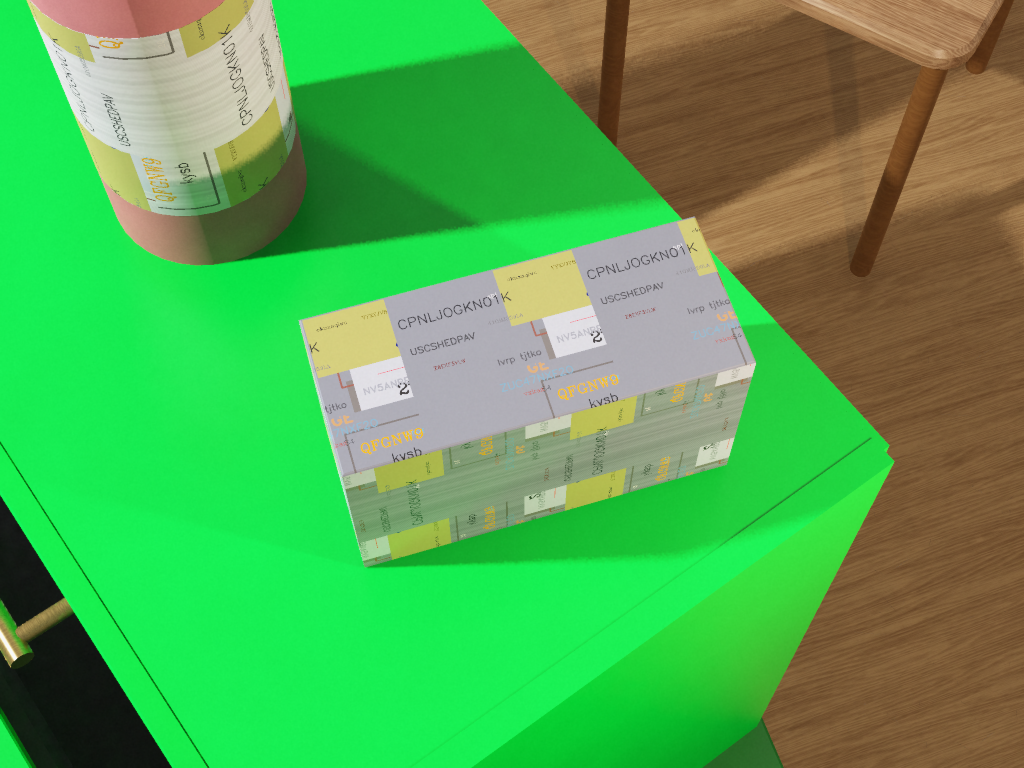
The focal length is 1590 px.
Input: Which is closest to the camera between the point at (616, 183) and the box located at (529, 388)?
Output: the box located at (529, 388)
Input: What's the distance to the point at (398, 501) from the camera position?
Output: 23.2 in
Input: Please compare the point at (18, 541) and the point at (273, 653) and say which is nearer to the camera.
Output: the point at (273, 653)
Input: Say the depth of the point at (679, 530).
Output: 25.3 in
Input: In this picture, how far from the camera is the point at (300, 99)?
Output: 29.2 in
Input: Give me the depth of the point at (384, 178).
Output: 28.4 in
